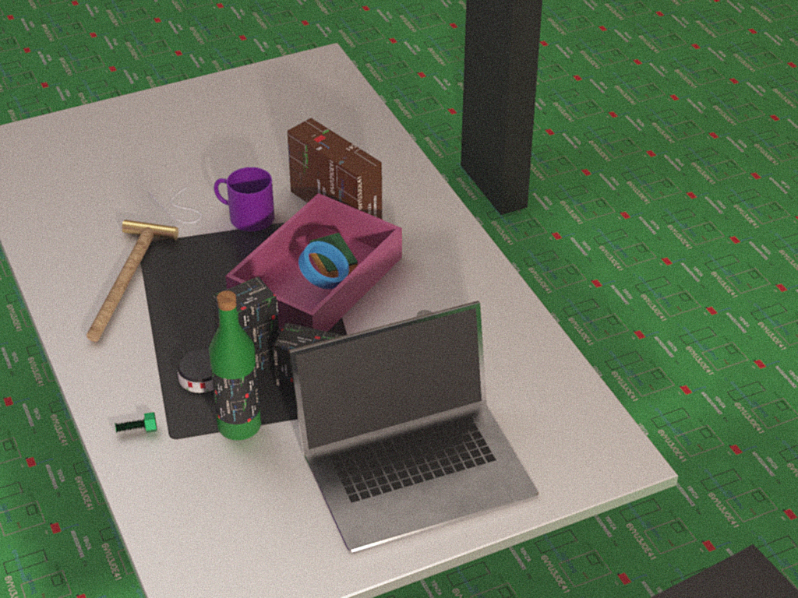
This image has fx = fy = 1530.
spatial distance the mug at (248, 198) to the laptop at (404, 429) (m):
0.64
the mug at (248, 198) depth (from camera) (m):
3.02
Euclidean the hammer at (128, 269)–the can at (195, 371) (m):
0.33
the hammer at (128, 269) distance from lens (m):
2.95
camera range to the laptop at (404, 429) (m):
2.66
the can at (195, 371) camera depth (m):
2.73
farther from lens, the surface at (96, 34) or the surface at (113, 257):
surface at (96, 34)
